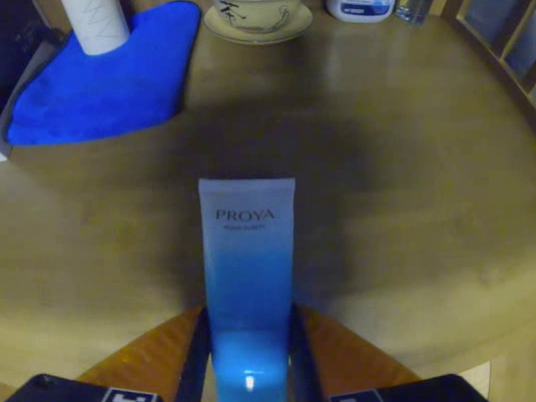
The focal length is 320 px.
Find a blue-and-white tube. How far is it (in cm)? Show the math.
Position in the image: (246, 274)
Opposite edges: (205, 296), (293, 296)
Apparent size = 293 - 205 = 88 px
Physical size ≈ 3.3 cm
Distance from the camera = focal length × physical size / apparent size = 320 × 3.3 / 88 = 12.0 cm
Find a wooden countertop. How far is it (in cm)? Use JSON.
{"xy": [429, 198], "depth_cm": 16.6}
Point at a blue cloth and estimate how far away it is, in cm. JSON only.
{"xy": [108, 83], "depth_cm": 19.6}
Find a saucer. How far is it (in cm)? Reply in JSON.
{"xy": [259, 38], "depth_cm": 22.2}
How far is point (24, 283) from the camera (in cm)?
14.4
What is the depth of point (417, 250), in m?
0.152
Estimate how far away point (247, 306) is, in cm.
11.5
